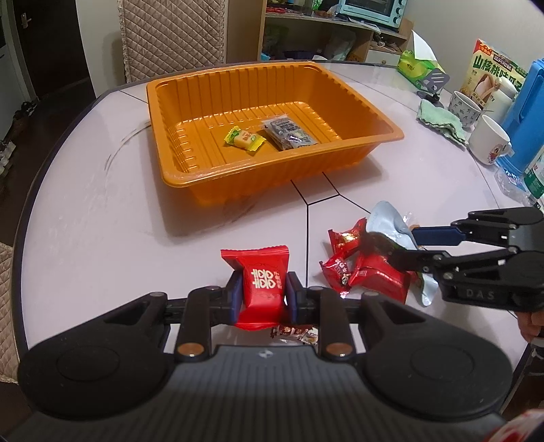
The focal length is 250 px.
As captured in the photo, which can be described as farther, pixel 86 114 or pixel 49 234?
pixel 86 114

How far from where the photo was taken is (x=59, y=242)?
0.695 feet

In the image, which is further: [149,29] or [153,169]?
[149,29]

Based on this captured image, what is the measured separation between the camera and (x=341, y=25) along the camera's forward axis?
103.0cm

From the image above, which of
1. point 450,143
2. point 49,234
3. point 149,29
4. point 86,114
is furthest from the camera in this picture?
point 149,29

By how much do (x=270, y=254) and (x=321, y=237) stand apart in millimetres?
108

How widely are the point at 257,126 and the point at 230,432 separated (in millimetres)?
351

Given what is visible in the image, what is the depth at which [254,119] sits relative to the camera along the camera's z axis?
0.35 meters

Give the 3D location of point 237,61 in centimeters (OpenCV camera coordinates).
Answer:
(-13.8, -75.7, 107.6)

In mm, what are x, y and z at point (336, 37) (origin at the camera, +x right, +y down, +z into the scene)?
(385, -978, 1106)

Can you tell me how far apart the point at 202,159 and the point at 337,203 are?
16.7 centimetres

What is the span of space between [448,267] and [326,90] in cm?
31.5

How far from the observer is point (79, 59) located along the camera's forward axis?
1673mm

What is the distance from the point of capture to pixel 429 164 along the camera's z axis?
0.35 m

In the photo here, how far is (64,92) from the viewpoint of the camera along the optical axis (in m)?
1.78

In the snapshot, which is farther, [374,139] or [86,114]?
[86,114]

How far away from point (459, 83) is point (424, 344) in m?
1.38

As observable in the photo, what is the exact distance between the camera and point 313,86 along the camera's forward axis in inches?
14.72

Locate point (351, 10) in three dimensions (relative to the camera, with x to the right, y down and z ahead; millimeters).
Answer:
(413, -989, 868)

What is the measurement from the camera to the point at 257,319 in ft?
0.44

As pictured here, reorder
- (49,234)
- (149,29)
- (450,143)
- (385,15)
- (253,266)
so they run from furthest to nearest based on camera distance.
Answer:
(385,15) → (149,29) → (450,143) → (49,234) → (253,266)

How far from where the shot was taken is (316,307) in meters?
0.10

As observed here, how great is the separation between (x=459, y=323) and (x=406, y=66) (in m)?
0.72
